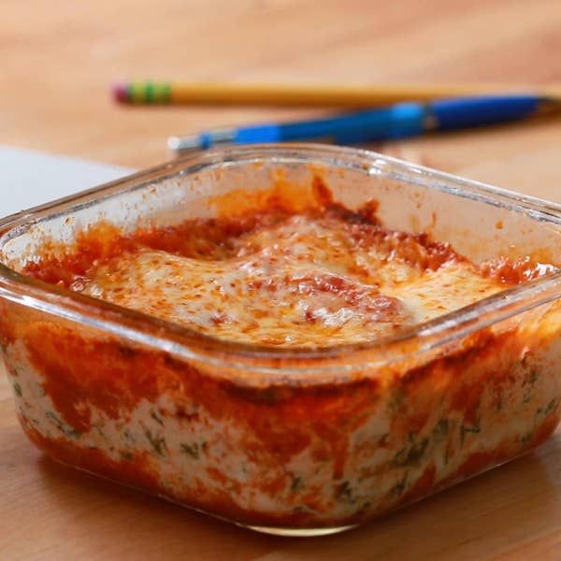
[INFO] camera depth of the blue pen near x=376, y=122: 26.2 in
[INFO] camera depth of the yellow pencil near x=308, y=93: 27.3 in
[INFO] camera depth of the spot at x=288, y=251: 19.7 in
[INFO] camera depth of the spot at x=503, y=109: 26.7 in
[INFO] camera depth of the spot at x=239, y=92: 27.4 in
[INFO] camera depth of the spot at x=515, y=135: 26.3 in
